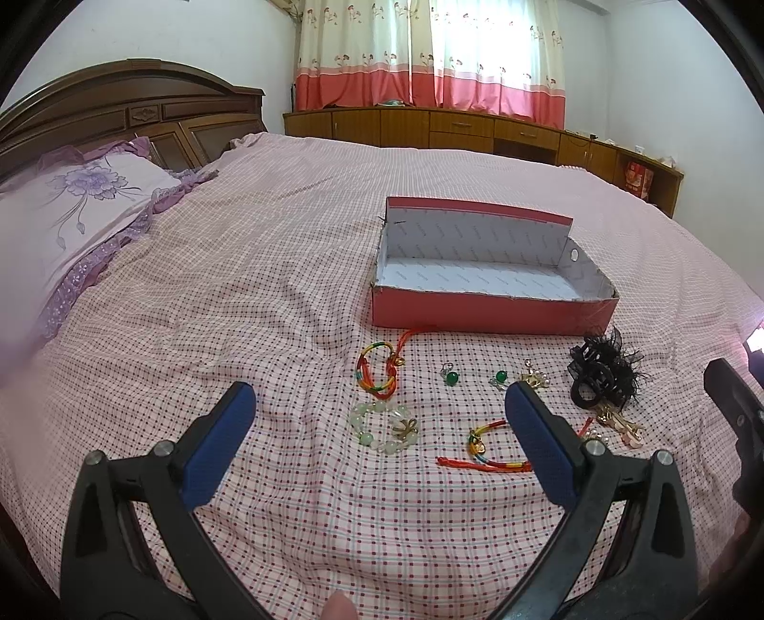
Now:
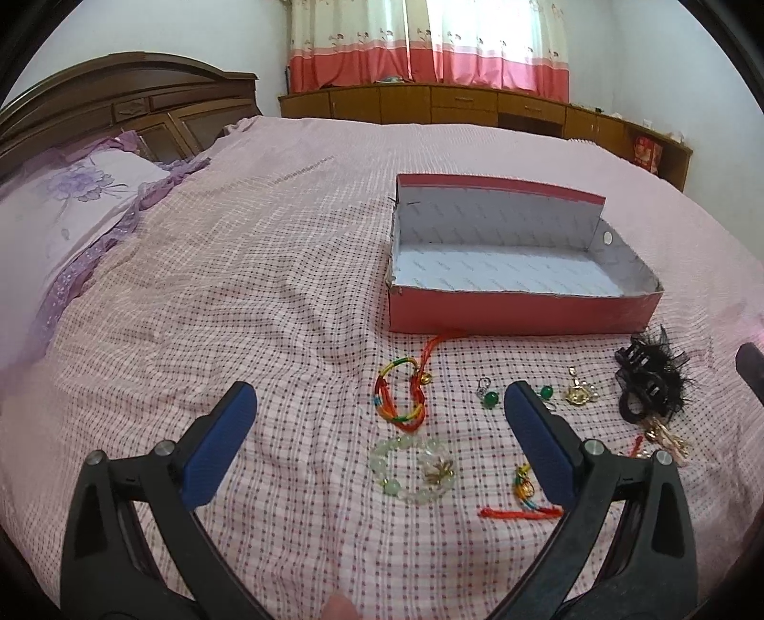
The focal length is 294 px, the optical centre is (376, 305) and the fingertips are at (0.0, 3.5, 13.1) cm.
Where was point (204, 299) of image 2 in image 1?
[217, 293]
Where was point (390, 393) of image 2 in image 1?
[369, 369]
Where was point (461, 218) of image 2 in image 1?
[441, 237]
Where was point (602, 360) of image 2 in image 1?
[557, 356]
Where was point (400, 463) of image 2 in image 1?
[374, 422]
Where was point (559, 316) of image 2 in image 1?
[519, 318]
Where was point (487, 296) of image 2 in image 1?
[453, 296]
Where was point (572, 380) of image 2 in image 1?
[526, 370]
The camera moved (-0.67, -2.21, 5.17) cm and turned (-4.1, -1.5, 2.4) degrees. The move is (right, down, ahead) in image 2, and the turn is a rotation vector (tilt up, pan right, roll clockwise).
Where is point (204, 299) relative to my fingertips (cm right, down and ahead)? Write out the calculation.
Same point in image 1: (217, 293)
Lens distortion: too large to triangulate
Depth by eye ≈ 26.0 cm
Right of the camera ≈ -17.3 cm
Down from the camera ≈ -0.6 cm
From the fingertips = (right, down, depth) − fingertips = (-17.3, -0.6, 26.0) − (0.0, 3.5, 13.1) = (-17.3, -4.1, 12.9) cm
Between the fingers? no
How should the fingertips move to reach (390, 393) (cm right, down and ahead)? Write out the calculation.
Same point in image 1: (369, 369)
Lens distortion: small
Without the rotation = (369, 369) rotated by (4.1, 1.5, -2.4) degrees = (379, 347)
Parallax in y = 347 − 393 = -46 px
Pixels from centre = 347 − 305 = 42 px
Depth = (focal length × move down − pixels from centre × move ahead) / parallax = (294 × (-2.21) − 42 × 5.17) / (-46) = (-649.74 − 217.14) / (-46) = -866.88 / (-46) = 18.8 cm
Right of the camera ≈ 0.9 cm
Down from the camera ≈ 5.8 cm
From the fingertips = (right, down, depth) − fingertips = (0.9, 5.8, 18.8) − (0.0, 3.5, 13.1) = (0.9, 2.3, 5.7) cm
Between the fingers? no
